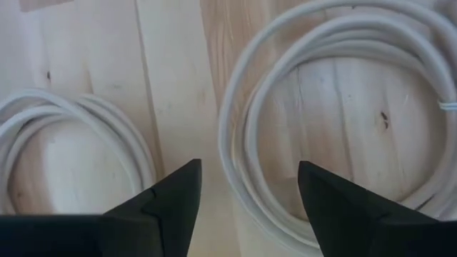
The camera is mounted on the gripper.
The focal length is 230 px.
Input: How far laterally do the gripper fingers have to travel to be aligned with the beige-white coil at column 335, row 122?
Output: 5.6 centimeters right
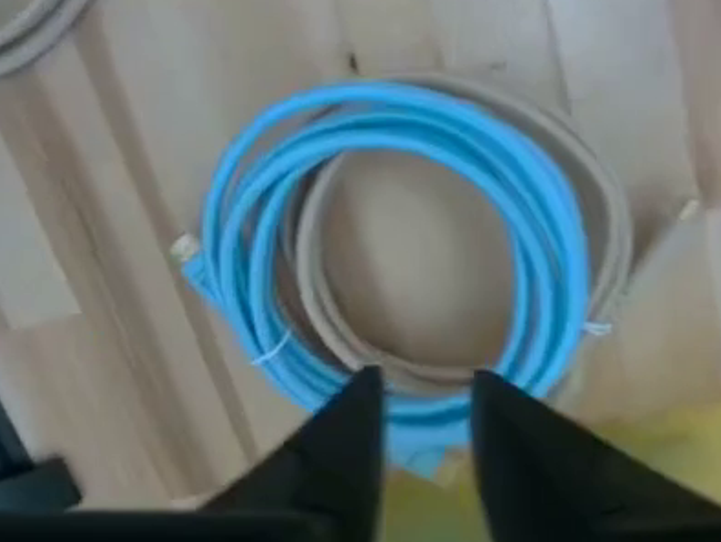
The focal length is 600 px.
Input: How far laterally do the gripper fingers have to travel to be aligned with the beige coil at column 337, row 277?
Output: 2.6 centimeters left
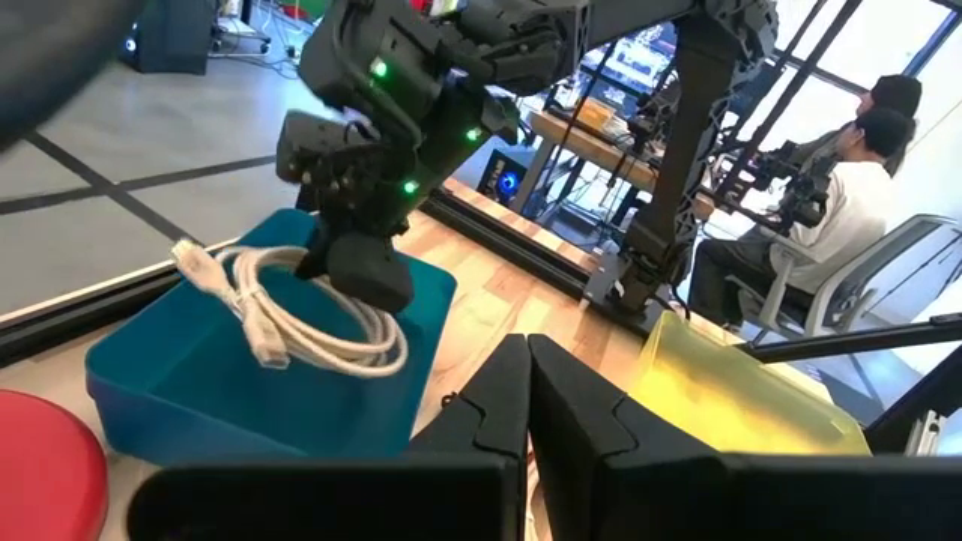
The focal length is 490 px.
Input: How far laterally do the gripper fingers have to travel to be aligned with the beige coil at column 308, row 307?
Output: 17.9 centimeters left
